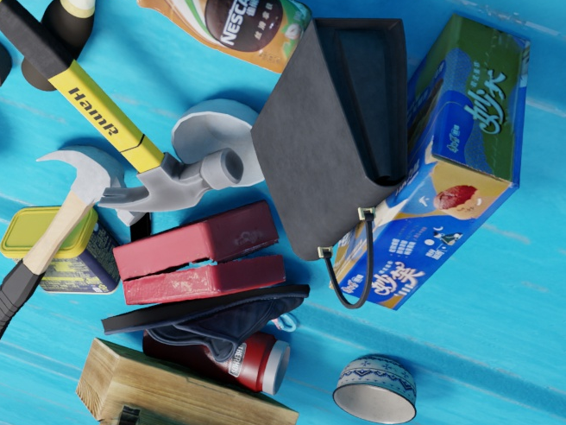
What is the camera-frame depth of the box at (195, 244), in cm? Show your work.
Edge pixels: (120, 277), (277, 239)
Physical size across the line of sight ≈ 18.3 cm
Size in pixels = √((277 - 120)² + (277 - 239)²) = 162 px
Focal length ≈ 790 px
Distance = focal length · physical size / size in pixels = 790 · 18.3 / 162 = 89.2 cm
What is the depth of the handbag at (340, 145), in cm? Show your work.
Edge pixels: (350, 18), (350, 308)
Physical size across the line of sight ≈ 23.3 cm
Size in pixels = 308 - 18 = 290 px
Distance = focal length · physical size / size in pixels = 790 · 23.3 / 290 = 63.5 cm
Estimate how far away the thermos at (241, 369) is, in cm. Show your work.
Edge pixels: (144, 333), (284, 377)
Physical size across the line of sight ≈ 21.2 cm
Size in pixels = √((284 - 144)² + (377 - 333)²) = 147 px
Distance = focal length · physical size / size in pixels = 790 · 21.2 / 147 = 113.9 cm
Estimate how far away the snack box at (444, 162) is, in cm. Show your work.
Edge pixels: (507, 33), (386, 305)
Physical size across the line of sight ≈ 25.0 cm
Size in pixels = √((507 - 386)² + (305 - 33)²) = 298 px
Distance = focal length · physical size / size in pixels = 790 · 25.0 / 298 = 66.3 cm
